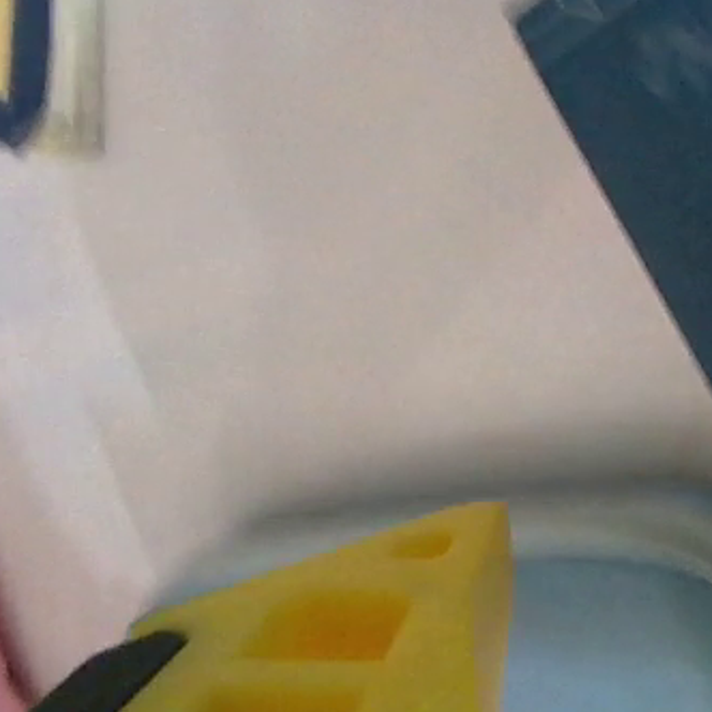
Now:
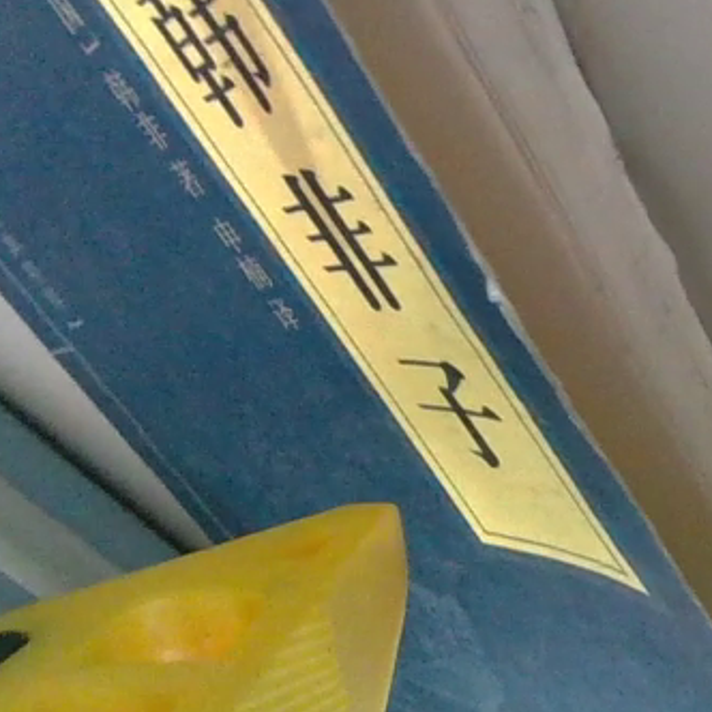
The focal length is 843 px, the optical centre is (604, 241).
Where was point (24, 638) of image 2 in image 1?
on the gripper
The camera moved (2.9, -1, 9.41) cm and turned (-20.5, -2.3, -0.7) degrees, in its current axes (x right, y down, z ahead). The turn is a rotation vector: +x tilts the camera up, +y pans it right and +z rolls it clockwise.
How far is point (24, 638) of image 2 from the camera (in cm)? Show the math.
In image 1: it moves with the camera, so can't triangulate
Depth by eye ≈ 6.4 cm
